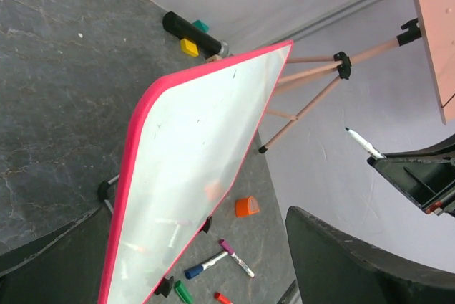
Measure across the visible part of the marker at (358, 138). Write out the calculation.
Actual span ≈ 5.9 cm
Opposite edges: (346, 128), (380, 158)
Span in the image = √((380 − 346)² + (158 − 128)²) = 45 px
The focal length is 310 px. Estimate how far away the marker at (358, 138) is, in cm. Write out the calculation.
Distance from the camera = focal length × actual span / span in the image = 310 × 5.9 / 45 = 40.6 cm
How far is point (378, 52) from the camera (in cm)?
68.5
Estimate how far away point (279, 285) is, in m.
0.794
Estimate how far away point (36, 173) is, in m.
0.329
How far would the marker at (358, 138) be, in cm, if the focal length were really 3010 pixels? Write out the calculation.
Distance from the camera = focal length × actual span / span in the image = 3010 × 5.9 / 45 = 394.6 cm
